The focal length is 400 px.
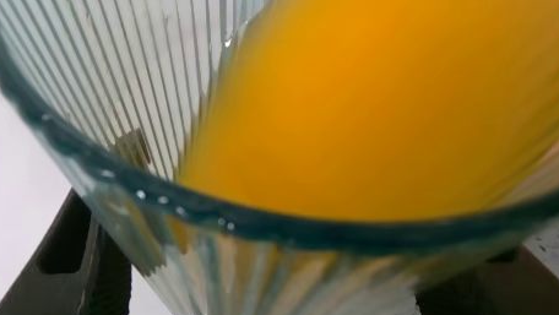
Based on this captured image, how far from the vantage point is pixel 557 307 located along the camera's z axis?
0.074 meters

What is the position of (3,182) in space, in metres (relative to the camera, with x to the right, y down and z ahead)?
(-0.229, 0.020, 0.301)

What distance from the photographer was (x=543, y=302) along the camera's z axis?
7.4cm

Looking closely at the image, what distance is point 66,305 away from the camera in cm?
6.7

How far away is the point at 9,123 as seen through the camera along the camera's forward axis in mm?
293

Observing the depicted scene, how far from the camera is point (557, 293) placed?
7.6 centimetres

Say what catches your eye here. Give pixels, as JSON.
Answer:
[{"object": "cup", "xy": [141, 124]}, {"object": "liquid", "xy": [397, 75]}]

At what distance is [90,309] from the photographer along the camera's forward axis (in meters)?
0.070

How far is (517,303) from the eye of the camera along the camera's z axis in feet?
0.240

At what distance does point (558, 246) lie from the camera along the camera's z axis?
18.3 cm

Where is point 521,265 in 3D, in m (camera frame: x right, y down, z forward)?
(0.045, 0.020, 0.079)
